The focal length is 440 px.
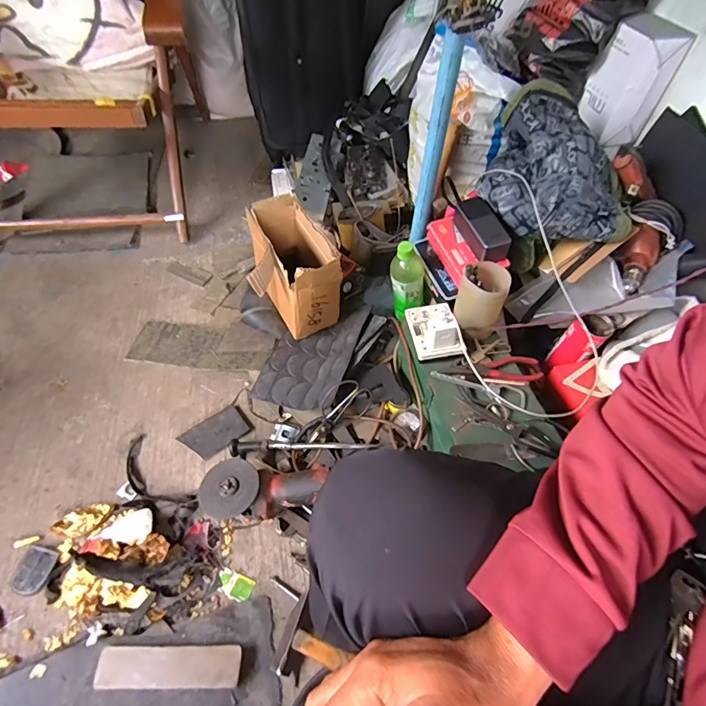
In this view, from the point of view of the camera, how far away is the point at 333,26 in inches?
39.44

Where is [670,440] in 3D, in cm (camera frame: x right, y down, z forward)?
(19.5, 5.4, 26.8)

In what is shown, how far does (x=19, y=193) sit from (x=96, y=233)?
0.235 metres

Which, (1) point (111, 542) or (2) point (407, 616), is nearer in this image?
(2) point (407, 616)

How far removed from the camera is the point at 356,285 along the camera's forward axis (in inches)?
37.29

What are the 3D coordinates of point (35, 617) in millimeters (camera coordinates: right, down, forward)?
(-437, 363, 601)

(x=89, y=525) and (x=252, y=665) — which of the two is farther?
(x=89, y=525)

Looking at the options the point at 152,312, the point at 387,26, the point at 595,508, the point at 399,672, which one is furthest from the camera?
the point at 387,26

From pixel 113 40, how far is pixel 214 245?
0.474 metres

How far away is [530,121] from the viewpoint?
76.0 centimetres

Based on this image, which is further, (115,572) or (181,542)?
(181,542)

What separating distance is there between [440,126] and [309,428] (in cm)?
56.1

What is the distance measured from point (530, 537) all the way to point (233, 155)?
1.357 m

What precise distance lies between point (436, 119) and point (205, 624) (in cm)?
83.7

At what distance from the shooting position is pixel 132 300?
0.969 m

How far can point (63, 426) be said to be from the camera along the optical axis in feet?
2.550

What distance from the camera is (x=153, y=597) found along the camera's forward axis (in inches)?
23.83

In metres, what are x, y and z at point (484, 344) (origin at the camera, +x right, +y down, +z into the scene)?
(0.229, -0.015, 0.763)

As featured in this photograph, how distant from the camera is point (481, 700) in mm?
228

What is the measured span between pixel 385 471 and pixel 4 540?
0.685 metres

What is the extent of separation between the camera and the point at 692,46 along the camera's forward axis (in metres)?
0.726

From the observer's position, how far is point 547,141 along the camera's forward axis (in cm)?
74.1

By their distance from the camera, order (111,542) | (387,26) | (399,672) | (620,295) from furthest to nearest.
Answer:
1. (387,26)
2. (620,295)
3. (111,542)
4. (399,672)
